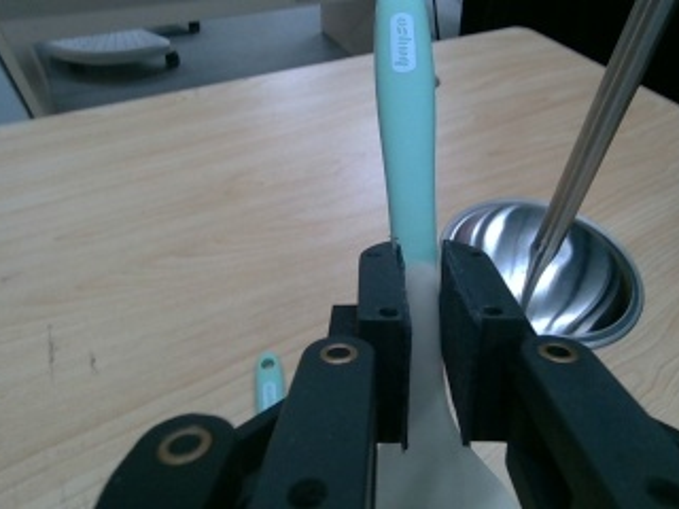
[request] Which lies at the greater depth: point (211, 189) or point (334, 412)?
[reply] Point (211, 189)
[request] What distance is point (200, 149) from the camera at?
[reply] 16.9 inches
[request] Between point (230, 397) and point (482, 380), which is further from where the shot was taken?
[reply] Point (230, 397)
[request] What is the Euclidean distance between point (334, 412) and point (230, 397)?
[reply] 8.7 inches
[request] How far off is point (158, 20) from whoever took this picture?
[reply] 51.6 inches
